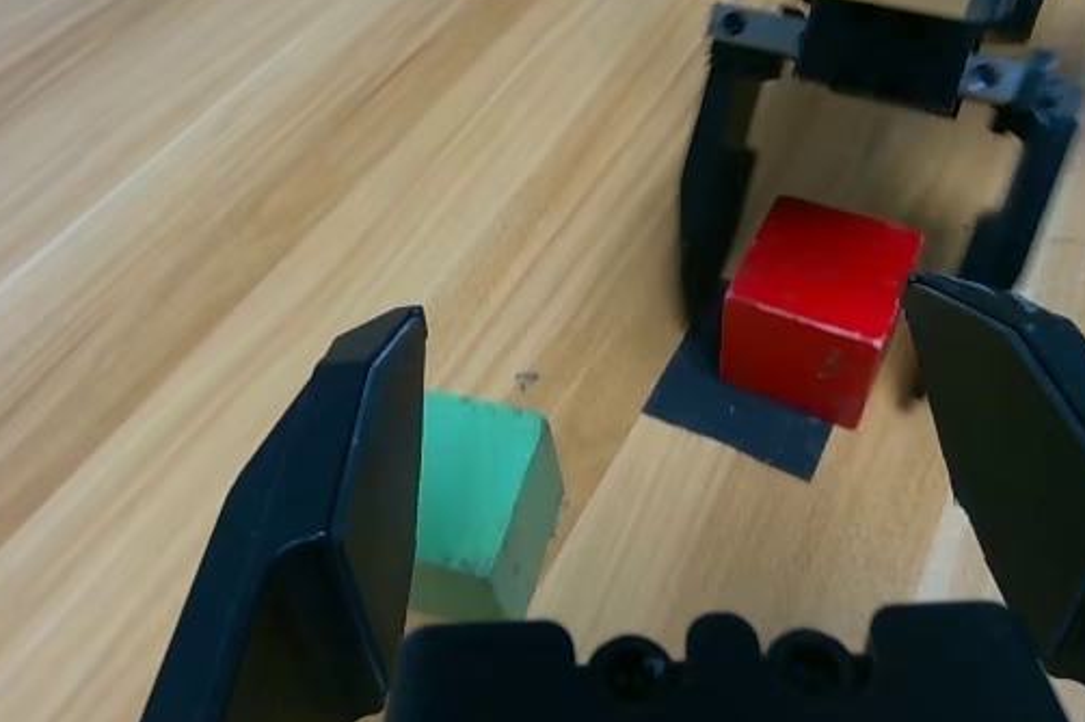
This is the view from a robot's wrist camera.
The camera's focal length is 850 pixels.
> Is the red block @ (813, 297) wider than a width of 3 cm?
Yes.
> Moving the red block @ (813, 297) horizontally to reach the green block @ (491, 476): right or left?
Left.
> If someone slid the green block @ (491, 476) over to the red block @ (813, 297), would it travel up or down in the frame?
Up.
